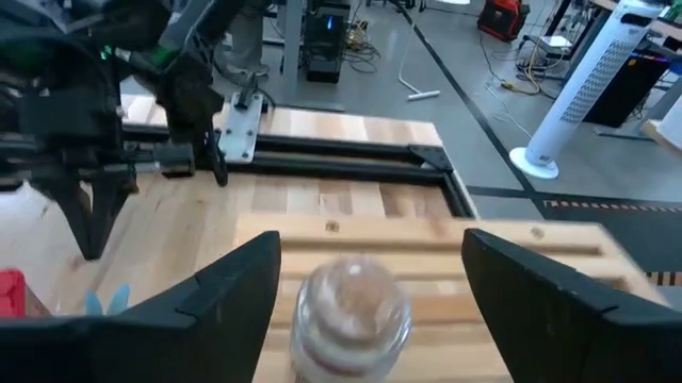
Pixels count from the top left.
The spot at pixel <424, 182> appears at a camera distance of 50.8 cm.
The distance between the camera and the spot at pixel <661, 265> comes out to 158.8 cm.
Of the spot at pixel <423, 219> and the spot at pixel <160, 236>, the one nearer the lens is the spot at pixel <423, 219>.
For the spot at pixel <477, 161> versus the spot at pixel <91, 134>, closer to the camera is the spot at pixel <91, 134>.
The range from the camera to the spot at pixel <357, 37> is 301.3 cm.
